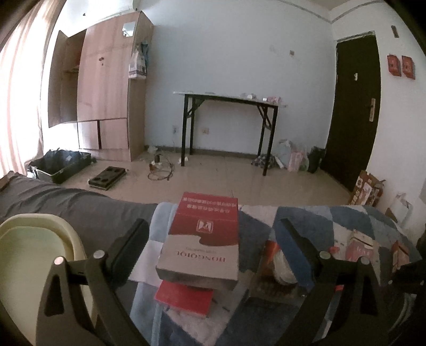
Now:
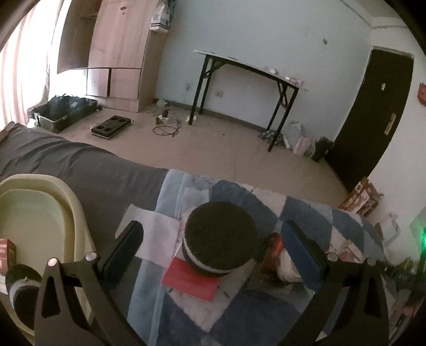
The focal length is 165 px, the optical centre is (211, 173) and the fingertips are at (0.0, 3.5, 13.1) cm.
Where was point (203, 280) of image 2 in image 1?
[198, 296]
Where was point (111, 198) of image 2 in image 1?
[108, 232]
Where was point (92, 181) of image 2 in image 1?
[91, 220]
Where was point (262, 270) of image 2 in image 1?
[259, 279]
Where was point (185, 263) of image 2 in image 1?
[179, 282]
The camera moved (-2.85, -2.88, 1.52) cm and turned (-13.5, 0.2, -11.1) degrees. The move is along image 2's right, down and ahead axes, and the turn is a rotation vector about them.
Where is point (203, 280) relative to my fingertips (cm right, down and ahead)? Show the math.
Same point in image 1: (198, 296)
Lens distortion: too large to triangulate
Estimated depth ≈ 15.1 cm
Right of the camera ≈ -0.8 cm
Down from the camera ≈ 11.7 cm
From the fingertips = (right, down, depth) − fingertips = (-0.8, 11.7, 15.1) − (0.0, 3.5, 13.1) = (-0.8, 8.2, 2.0) cm
If I closed now, would that point be between the fingertips? no
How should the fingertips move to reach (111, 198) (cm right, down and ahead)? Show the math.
Same point in image 1: (108, 232)
Lens distortion: too large to triangulate
Estimated depth ≈ 21.8 cm
Right of the camera ≈ -15.5 cm
Down from the camera ≈ 4.0 cm
From the fingertips = (right, down, depth) − fingertips = (-15.5, 4.0, 21.8) − (0.0, 3.5, 13.1) = (-15.5, 0.5, 8.7) cm
If I closed now, would that point be between the fingertips? no
